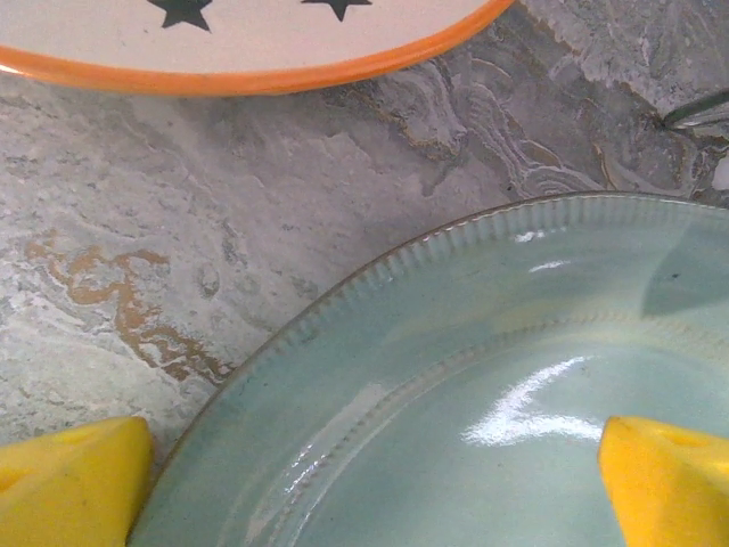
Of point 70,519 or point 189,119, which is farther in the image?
point 189,119

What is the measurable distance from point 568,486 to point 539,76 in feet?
0.406

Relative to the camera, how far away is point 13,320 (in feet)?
0.306

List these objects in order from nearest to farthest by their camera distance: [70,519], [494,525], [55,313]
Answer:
[70,519] < [55,313] < [494,525]

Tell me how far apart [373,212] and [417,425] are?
5.7 cm

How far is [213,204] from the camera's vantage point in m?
0.106

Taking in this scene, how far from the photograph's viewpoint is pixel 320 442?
10.3 cm

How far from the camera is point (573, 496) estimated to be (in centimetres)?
13.1

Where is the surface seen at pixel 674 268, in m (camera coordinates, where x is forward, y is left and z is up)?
(0.121, -0.083, 0.002)

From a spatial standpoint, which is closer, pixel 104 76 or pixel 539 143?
pixel 104 76

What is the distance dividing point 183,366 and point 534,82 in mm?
129

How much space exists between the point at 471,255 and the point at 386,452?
53 millimetres

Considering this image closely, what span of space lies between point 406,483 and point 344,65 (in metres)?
0.100

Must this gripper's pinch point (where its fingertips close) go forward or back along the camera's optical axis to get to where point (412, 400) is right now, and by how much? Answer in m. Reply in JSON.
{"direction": "forward", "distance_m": 0.019}

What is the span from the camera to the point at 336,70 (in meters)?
0.089

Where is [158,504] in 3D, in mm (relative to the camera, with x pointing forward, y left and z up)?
(88, 42, -46)

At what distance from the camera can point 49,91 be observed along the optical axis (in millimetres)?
93

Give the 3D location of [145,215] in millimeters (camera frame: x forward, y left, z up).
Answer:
(101, 51, 13)

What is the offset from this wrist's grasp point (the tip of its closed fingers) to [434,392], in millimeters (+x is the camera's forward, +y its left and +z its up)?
(21, -15, 5)

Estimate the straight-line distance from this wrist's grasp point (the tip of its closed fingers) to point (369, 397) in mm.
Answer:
15

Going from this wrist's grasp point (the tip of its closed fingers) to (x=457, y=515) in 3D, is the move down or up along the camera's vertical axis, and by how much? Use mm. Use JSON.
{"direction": "down", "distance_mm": 30}

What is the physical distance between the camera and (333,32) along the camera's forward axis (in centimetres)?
9.2

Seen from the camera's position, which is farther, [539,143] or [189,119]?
[539,143]

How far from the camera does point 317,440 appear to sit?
0.102 meters

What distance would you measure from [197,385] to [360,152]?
0.072m

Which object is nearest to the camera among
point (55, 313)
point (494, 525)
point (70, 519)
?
point (70, 519)

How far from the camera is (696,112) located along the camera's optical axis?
14.7 centimetres
